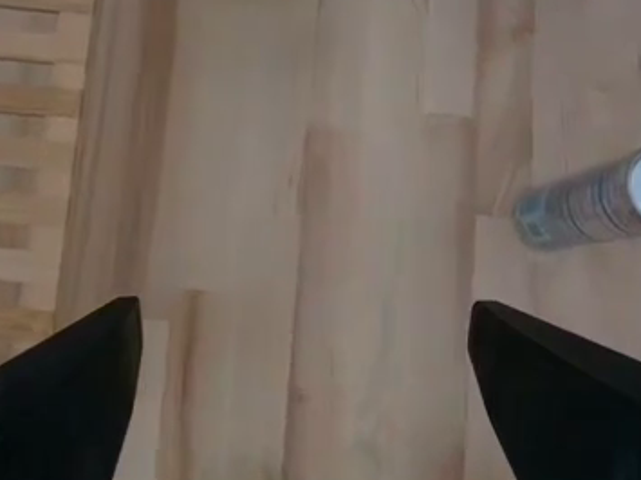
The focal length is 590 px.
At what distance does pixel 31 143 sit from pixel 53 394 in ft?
0.78

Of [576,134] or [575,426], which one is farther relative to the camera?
[576,134]

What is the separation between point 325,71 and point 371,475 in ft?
1.03

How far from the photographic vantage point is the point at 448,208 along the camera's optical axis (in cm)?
47.5

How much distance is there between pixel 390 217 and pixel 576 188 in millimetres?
133

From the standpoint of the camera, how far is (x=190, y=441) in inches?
16.69

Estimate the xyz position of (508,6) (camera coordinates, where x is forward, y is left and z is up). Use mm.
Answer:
(503, -157, 197)

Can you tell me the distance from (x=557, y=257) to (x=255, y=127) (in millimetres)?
262

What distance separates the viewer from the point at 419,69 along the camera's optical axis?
1.587ft

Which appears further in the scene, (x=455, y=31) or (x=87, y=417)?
(x=455, y=31)

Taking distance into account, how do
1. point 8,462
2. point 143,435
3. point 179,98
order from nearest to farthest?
1. point 8,462
2. point 143,435
3. point 179,98

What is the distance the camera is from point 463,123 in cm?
48.5

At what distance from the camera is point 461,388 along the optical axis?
0.46 metres

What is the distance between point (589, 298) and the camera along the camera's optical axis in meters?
0.49

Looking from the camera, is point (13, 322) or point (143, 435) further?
point (143, 435)

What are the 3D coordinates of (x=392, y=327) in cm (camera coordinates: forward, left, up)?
(45.8, -5.4, -6.7)

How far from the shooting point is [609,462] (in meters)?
0.08

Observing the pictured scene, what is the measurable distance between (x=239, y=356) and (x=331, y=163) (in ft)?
0.54

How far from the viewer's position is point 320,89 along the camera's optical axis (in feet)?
1.54

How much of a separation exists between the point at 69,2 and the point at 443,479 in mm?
408

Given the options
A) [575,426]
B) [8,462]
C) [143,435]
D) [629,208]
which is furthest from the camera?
[143,435]

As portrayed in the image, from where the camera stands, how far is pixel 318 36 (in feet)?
1.55

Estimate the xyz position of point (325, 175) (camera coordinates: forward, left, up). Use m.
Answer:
(0.462, -0.003, 0.050)
